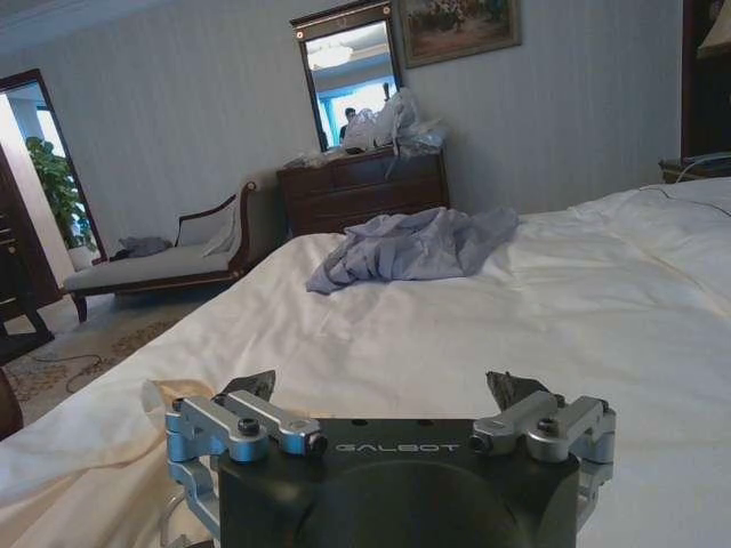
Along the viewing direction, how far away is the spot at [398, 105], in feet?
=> About 9.7 feet
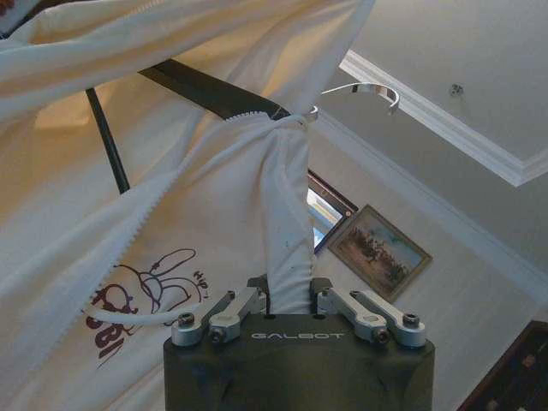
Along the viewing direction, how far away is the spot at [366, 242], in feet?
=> About 11.0 feet
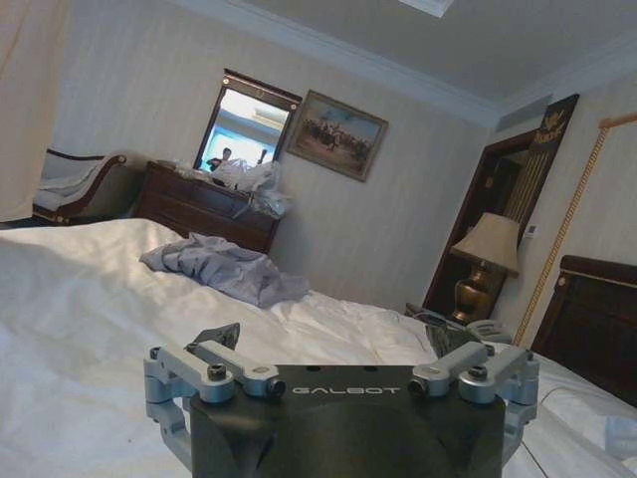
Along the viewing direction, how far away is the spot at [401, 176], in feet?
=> About 12.2 feet
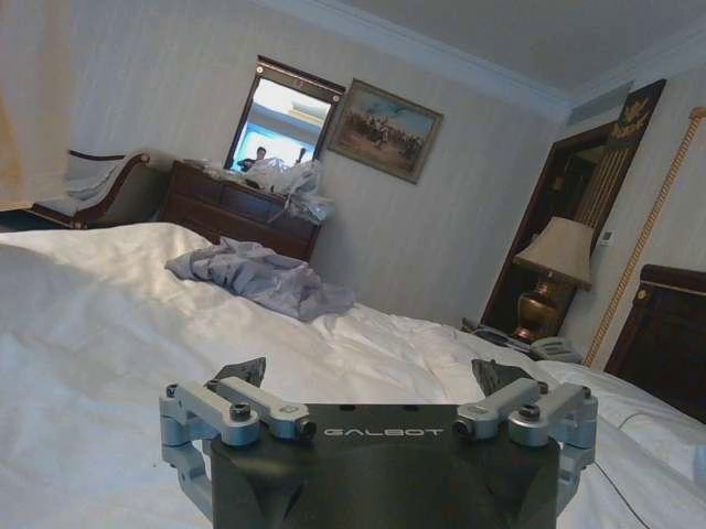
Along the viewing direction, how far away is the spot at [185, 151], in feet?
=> About 11.8 feet
